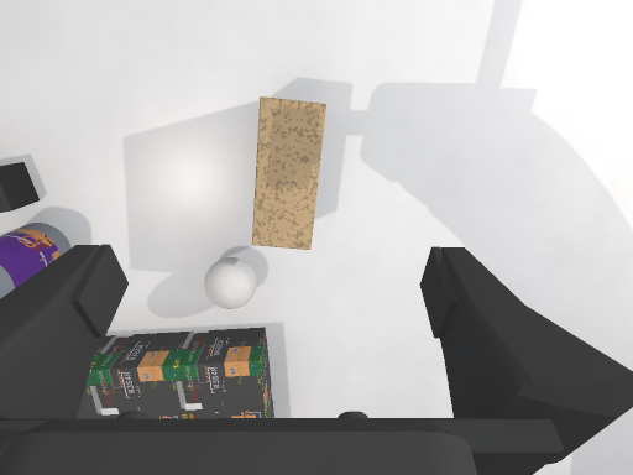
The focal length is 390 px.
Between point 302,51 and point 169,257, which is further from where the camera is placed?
point 169,257

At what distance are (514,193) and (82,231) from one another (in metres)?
0.341

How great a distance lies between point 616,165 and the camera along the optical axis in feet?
0.979

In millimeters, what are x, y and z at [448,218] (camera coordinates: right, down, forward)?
(105, -15, 308)

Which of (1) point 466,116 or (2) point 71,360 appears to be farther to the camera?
(1) point 466,116

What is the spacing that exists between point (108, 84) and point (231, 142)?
91mm

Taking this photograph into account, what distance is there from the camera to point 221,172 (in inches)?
11.43

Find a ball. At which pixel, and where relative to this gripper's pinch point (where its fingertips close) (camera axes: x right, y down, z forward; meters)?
[230,282], offset (-0.050, 0.025, 0.170)

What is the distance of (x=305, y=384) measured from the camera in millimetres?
357

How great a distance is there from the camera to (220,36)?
26.0 centimetres

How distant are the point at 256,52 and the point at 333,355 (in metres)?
0.254

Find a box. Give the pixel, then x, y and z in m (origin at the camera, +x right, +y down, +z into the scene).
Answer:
[287,172], at (-0.017, -0.039, 0.231)

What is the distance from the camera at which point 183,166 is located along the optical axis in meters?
0.288

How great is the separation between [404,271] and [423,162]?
0.297ft

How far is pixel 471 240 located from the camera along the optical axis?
1.034ft

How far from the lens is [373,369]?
354 millimetres

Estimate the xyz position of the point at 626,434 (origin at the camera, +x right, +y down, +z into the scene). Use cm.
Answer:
(31.4, 20.0, 39.1)

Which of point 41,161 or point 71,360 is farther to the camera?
point 41,161

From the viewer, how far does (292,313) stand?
0.332 m
